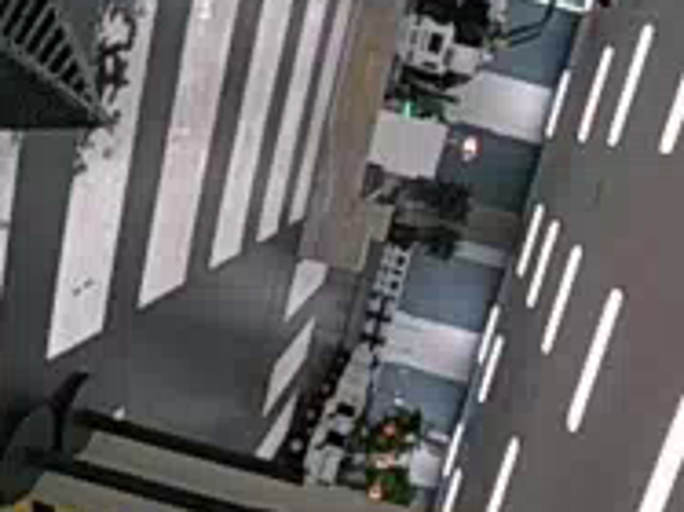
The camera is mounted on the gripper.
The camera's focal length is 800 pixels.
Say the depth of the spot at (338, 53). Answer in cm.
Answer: Measured from the camera, the spot at (338, 53) is 618.9 cm away.
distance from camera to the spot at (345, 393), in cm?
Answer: Relative to the camera, the spot at (345, 393) sits at a depth of 1146.2 cm.
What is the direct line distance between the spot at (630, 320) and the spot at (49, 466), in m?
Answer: The spot at (630, 320) and the spot at (49, 466) are 4.522 m apart.
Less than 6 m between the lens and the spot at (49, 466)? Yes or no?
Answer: yes
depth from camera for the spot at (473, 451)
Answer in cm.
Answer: The spot at (473, 451) is at a depth of 1174.3 cm.
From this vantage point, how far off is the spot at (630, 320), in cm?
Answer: The z-distance from the camera to the spot at (630, 320) is 581.4 cm.
